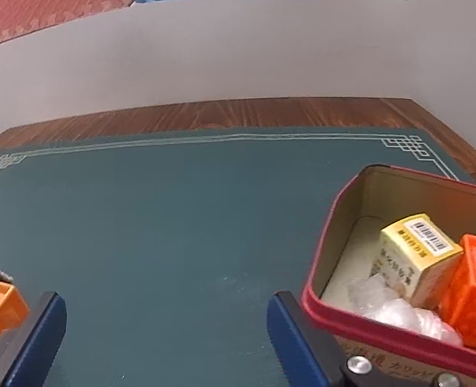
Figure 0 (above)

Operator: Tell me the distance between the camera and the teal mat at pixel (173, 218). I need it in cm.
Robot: Roughly 33.1 cm.
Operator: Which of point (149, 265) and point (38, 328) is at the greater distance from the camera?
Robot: Point (149, 265).
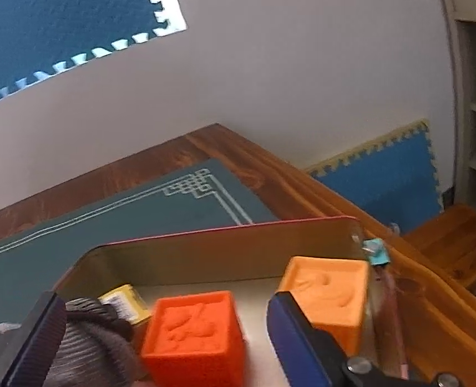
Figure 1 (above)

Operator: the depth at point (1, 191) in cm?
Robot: Roughly 62.6 cm.
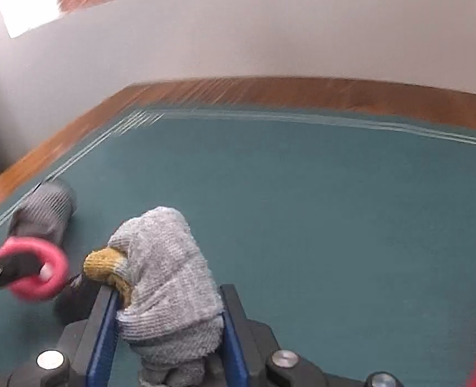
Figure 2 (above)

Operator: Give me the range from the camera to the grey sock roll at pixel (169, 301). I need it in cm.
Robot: Roughly 9.1 cm.
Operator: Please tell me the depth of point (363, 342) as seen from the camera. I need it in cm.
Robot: Roughly 18.8 cm.
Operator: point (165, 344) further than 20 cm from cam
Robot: No.
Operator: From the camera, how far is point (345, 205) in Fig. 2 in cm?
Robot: Roughly 30.0 cm.
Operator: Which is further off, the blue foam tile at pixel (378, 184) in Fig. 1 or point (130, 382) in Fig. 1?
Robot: The blue foam tile at pixel (378, 184) in Fig. 1.
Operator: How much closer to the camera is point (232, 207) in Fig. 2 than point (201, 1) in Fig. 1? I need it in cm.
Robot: 33.7 cm.
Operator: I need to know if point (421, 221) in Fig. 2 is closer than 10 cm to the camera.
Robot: No.
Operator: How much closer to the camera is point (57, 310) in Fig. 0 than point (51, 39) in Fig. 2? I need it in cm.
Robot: 69.2 cm.
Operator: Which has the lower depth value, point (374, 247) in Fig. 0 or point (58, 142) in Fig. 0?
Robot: Point (374, 247) in Fig. 0.
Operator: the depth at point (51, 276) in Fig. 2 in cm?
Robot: Roughly 20.5 cm.
